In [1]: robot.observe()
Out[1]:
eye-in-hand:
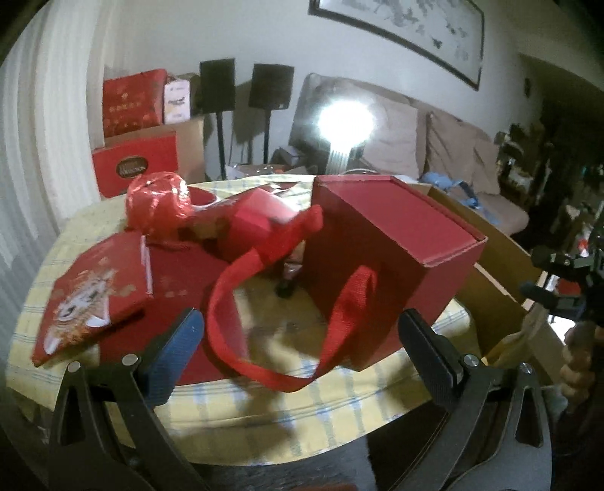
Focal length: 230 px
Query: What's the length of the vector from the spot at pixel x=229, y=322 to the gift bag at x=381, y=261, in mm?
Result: 133mm.
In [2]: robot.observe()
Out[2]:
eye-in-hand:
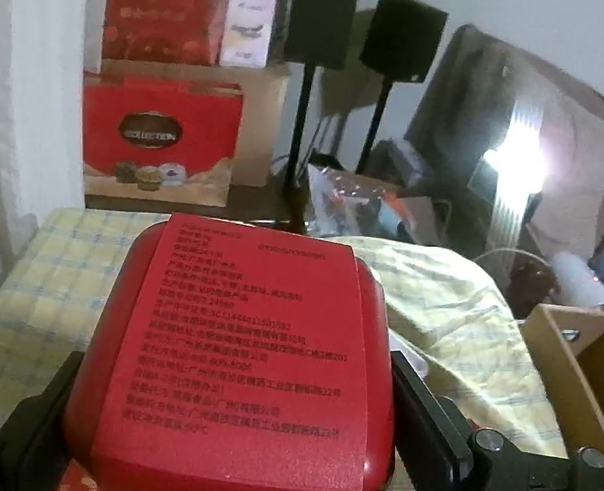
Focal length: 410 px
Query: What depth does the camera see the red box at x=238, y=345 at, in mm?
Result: 86mm.
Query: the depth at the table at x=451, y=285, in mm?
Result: 515mm.
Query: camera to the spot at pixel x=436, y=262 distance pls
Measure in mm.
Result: 547mm.
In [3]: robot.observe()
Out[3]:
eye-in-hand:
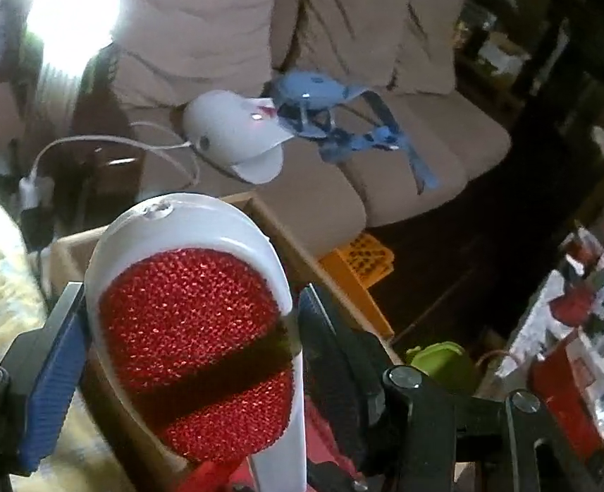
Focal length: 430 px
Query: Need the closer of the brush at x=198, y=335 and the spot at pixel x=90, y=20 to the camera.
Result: The brush at x=198, y=335.
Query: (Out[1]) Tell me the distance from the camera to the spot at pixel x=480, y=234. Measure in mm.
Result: 149mm.
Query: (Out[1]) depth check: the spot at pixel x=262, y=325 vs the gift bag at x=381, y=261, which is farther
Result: The spot at pixel x=262, y=325.
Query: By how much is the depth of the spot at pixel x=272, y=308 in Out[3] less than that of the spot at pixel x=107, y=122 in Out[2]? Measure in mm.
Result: 555mm.
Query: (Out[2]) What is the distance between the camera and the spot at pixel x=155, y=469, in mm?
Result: 65mm.
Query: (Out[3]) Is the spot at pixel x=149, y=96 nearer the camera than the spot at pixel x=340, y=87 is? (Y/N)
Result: Y.
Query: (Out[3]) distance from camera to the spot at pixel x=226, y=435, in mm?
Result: 121mm.
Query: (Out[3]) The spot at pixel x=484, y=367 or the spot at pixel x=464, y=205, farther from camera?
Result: The spot at pixel x=464, y=205.
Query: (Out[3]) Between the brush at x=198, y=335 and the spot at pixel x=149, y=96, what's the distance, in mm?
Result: 863mm.
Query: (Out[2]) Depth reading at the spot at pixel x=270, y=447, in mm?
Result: 73mm.
